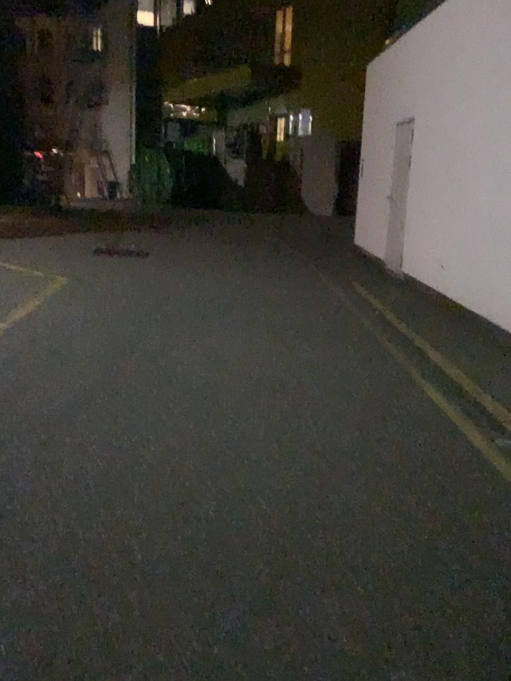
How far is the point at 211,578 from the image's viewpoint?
279cm

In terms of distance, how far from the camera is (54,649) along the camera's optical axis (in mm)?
2336

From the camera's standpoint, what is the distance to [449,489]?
12.4ft

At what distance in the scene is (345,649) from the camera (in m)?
2.43

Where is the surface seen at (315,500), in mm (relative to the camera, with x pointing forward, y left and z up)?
(3539, -268, -719)

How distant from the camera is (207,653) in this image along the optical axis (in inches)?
93.0

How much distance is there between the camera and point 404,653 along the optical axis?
2438mm

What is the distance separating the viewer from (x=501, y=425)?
4.70 meters

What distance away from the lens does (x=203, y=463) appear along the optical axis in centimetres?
391

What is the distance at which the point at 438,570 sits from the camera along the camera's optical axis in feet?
9.76

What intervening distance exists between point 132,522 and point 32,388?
1970 millimetres

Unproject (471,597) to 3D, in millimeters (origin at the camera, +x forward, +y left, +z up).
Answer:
(2805, -767, -912)

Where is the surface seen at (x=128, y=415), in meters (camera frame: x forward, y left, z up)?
(4.57, 0.74, -0.43)
